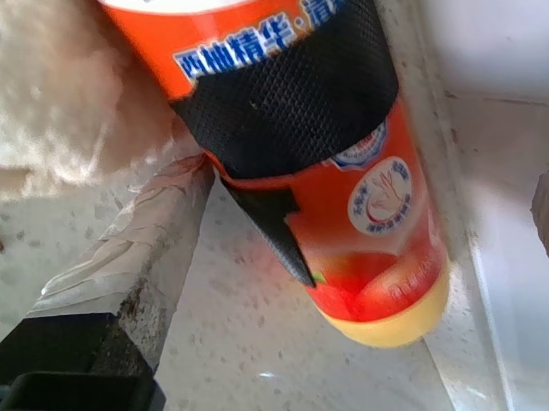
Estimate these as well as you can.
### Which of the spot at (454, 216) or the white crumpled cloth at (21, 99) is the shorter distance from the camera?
white crumpled cloth at (21, 99)

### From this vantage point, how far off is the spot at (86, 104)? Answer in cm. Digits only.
9.4

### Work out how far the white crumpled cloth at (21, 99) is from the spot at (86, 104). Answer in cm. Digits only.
1.1

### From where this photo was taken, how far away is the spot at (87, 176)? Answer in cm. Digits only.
9.8

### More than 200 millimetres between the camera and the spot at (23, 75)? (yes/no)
no

